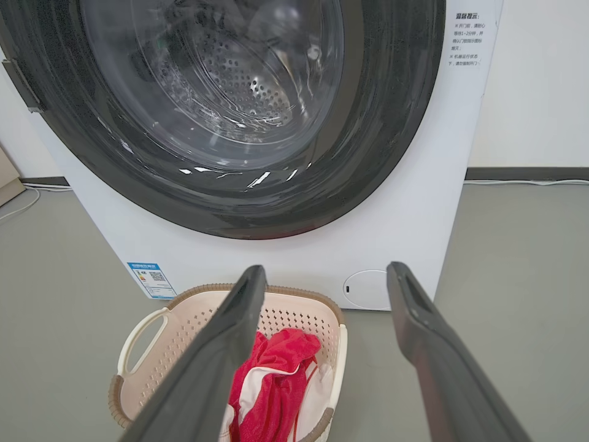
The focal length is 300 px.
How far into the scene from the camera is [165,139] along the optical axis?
0.431 m

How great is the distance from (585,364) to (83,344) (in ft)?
2.988

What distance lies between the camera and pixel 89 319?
68.3cm

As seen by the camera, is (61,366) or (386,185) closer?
(386,185)

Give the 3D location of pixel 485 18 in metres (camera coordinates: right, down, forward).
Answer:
(0.175, -0.188, 0.256)

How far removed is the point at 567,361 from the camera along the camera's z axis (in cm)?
42.7

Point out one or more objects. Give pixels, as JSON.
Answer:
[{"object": "basket", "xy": [173, 353]}]

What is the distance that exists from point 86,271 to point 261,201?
0.650 meters

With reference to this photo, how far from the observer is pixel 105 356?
60.0 centimetres

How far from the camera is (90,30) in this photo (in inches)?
14.00

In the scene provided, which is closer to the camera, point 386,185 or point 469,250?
point 386,185

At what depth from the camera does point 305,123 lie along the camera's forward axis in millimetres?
367

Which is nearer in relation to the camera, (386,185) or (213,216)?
(386,185)

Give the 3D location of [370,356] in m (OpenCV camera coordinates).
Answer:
(0.128, 0.228, 0.496)

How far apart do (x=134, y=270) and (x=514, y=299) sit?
2.425ft

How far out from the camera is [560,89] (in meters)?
0.625

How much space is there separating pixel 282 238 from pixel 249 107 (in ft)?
0.652

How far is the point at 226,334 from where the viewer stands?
0.077 m
